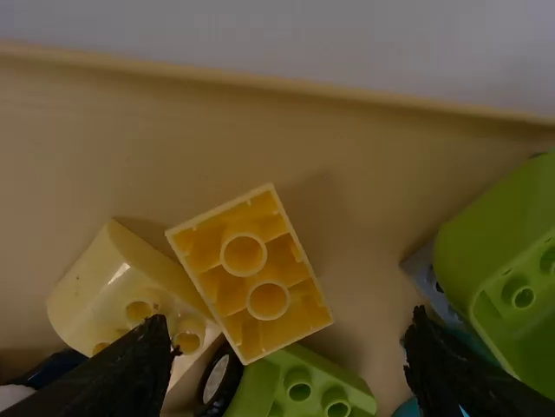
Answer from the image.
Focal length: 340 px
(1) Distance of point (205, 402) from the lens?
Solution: approximately 11.9 cm
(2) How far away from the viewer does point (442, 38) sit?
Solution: approximately 11.2 cm
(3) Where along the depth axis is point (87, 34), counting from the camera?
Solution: approximately 9.8 cm
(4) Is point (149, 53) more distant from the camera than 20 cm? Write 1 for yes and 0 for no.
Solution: 0
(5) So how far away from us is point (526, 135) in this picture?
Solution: approximately 12.5 cm
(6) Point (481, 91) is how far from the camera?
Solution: approximately 11.8 cm
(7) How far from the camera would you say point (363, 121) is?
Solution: approximately 11.5 cm
